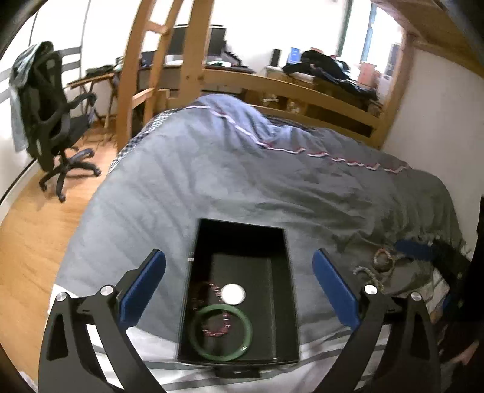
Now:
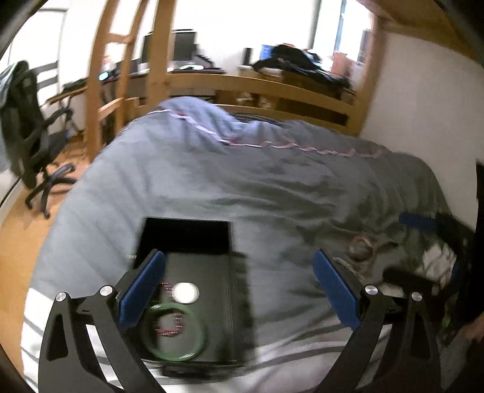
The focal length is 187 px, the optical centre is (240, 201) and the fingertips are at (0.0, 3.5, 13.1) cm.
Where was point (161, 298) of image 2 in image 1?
[209, 299]
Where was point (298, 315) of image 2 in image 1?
[332, 317]
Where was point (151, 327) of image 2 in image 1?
[199, 328]
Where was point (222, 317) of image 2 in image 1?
[266, 318]
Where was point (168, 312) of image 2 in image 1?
[216, 313]
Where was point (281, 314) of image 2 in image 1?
[318, 316]
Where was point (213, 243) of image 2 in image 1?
[263, 248]
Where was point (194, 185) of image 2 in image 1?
[236, 187]
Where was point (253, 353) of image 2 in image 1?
[298, 351]
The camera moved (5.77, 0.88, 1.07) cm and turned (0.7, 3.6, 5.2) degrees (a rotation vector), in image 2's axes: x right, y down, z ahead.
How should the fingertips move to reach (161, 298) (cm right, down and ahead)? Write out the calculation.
In image 1: (209, 299)
Lens distortion: too large to triangulate
Depth by eye ~ 19.9 cm
Right of the camera ~ -10.1 cm
Down from the camera ~ 12.3 cm
Offset = (right, down, depth) - fingertips = (-10.1, 12.3, 19.9) - (0.0, 3.5, 13.1) = (-10.1, 8.8, 6.8) cm
Is that point where the fingertips would close? no
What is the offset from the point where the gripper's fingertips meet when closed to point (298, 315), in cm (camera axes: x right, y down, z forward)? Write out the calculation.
In image 1: (332, 317)
Lens distortion: too large to triangulate
Depth by eye ~ 20.1 cm
Right of the camera ~ 7.5 cm
Down from the camera ~ 14.8 cm
Offset = (right, down, depth) - fingertips = (7.5, 14.8, 20.1) - (0.0, 3.5, 13.1) = (7.5, 11.3, 7.0) cm
Is that point where the fingertips would close? no
